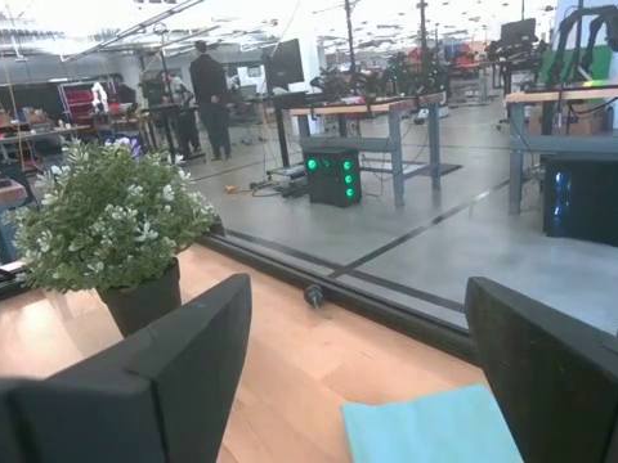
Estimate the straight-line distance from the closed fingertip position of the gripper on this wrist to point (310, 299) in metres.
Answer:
0.384

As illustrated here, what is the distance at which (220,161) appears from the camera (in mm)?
4134

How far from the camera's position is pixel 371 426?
292mm

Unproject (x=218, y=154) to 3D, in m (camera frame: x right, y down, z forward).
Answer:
(-0.886, -0.750, 4.116)

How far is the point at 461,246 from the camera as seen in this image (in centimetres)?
244.9

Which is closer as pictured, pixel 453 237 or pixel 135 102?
pixel 453 237

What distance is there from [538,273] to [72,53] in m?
4.057

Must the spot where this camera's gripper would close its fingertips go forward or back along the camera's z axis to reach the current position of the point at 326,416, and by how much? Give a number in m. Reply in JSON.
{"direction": "forward", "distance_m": 0.216}

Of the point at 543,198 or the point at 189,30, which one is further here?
the point at 189,30

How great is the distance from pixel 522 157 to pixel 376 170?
99.7 cm

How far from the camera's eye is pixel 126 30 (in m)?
3.732

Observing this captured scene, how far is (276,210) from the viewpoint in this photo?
3.525 m

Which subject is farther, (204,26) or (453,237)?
(204,26)

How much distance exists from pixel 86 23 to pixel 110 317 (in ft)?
13.259

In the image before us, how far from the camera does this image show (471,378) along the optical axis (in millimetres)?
335

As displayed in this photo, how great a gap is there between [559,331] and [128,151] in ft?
1.361

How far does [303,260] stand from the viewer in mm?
2586

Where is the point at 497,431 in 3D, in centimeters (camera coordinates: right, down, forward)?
(12.7, 13.5, 27.4)

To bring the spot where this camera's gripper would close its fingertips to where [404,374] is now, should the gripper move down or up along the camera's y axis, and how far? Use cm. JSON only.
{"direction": "down", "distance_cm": 10.5}

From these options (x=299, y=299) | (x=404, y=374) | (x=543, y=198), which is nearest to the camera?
(x=404, y=374)

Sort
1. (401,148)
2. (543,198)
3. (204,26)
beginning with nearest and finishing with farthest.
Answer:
(543,198) → (401,148) → (204,26)

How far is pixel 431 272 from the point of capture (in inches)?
87.79

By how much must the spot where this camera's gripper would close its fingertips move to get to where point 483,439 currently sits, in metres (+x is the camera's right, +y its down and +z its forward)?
(0.102, 0.120, 0.162)

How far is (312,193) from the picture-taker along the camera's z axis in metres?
3.365

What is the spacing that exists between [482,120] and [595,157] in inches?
57.40

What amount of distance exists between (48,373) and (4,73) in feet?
13.868

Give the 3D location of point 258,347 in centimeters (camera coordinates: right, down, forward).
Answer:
(-5.2, 11.9, 42.9)
